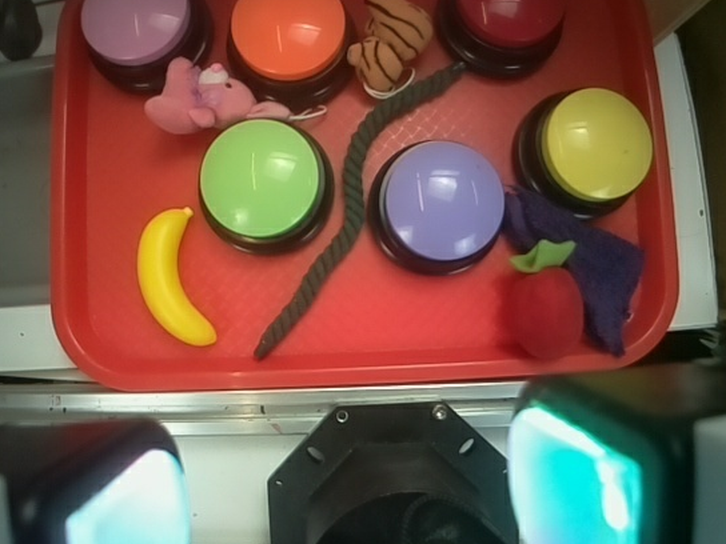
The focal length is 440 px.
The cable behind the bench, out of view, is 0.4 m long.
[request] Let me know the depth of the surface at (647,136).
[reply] It's about 27.8 cm away.
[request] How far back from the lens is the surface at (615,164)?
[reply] Looks like 27.6 cm.
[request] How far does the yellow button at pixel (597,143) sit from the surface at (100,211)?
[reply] Roughly 33.1 cm in a straight line.
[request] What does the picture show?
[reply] It shows a red tray of colourful push buttons and small toys, seen from above by a gripper camera.
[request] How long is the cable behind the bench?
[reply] 0.4 m
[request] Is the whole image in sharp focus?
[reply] No, the tray is fairly clear, but the gripper parts at the bottom corners are blurry.
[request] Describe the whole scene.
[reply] A red tray holds six round push buttons with black bases, in purple, orange, red, green, lavender and yellow. Among them are a toy banana, a dark twisted rope-like piece, a pink plush toy, a striped orange plush toy, a red plush item with a green leaf and a dark purple cloth. Parts of a black gripper or mount show at the bottom, with bright teal light at its sides.
